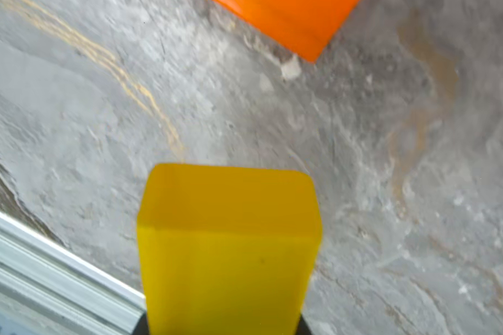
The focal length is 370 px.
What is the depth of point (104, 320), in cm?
21.9
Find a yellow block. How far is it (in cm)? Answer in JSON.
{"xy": [226, 222], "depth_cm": 6.2}
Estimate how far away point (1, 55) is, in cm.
13.9
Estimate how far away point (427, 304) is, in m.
0.16
